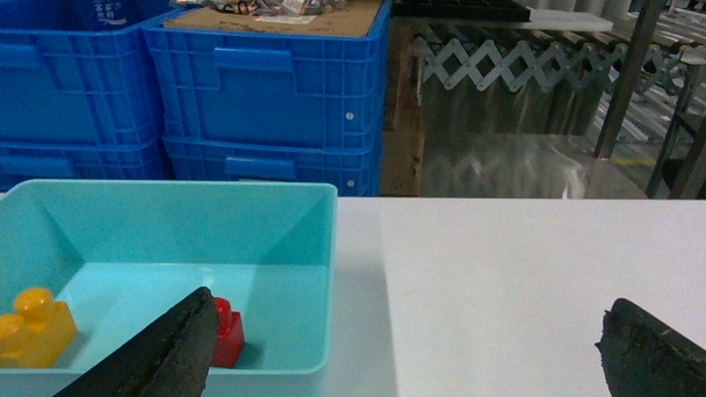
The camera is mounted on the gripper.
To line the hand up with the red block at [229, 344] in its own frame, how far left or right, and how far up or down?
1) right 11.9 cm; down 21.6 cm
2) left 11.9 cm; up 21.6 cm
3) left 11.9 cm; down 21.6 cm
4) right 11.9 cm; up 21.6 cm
3

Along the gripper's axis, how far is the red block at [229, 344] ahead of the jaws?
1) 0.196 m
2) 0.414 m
1

